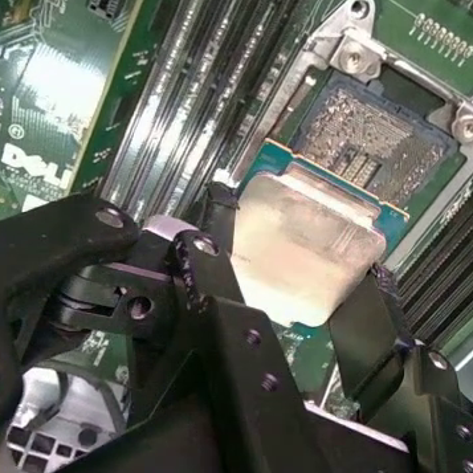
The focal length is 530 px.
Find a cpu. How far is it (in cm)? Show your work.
Position in the image: (304, 251)
Opposite edges: (235, 210), (360, 277)
Size in the image = sqrt((360 - 235)^2 + (277 - 210)^2) = 142 px
Real size ≈ 3.9 cm
Depth = focal length * real size / size in the image = 530 * 3.9 / 142 = 14.6 cm
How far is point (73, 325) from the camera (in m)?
0.098
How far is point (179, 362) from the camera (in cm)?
9.3
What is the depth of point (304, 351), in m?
0.241
